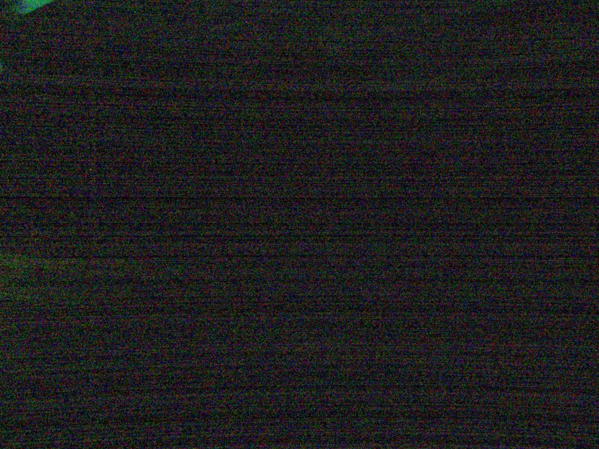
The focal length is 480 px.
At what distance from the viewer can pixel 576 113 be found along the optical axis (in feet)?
59.4

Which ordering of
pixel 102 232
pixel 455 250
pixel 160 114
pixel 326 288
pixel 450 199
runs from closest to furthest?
pixel 326 288, pixel 455 250, pixel 450 199, pixel 102 232, pixel 160 114

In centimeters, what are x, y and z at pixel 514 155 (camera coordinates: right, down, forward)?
(669, -206, 1427)

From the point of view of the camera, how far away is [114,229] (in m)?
18.5

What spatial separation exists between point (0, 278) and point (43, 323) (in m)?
7.11

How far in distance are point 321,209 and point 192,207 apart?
650cm

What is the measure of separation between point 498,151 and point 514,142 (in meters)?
0.71

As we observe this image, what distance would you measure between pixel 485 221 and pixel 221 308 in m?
5.61

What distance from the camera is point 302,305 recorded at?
304 inches

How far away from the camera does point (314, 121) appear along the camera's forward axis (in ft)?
72.7

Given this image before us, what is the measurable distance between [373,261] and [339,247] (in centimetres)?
151

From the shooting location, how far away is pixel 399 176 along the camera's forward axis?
695 inches

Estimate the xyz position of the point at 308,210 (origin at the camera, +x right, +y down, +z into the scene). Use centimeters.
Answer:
(29, -40, 1380)

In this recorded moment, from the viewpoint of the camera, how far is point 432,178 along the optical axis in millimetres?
16118

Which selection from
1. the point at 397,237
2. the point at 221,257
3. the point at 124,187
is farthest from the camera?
the point at 124,187

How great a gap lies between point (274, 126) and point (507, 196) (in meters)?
17.5

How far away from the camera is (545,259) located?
27.3 ft

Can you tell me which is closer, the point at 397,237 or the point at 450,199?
the point at 397,237

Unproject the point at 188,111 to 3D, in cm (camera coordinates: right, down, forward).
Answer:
(-565, -560, 2575)

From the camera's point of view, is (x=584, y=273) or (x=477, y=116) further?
(x=477, y=116)

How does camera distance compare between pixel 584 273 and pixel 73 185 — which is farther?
pixel 73 185

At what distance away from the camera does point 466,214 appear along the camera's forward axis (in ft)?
35.3

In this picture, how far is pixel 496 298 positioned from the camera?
5.72m
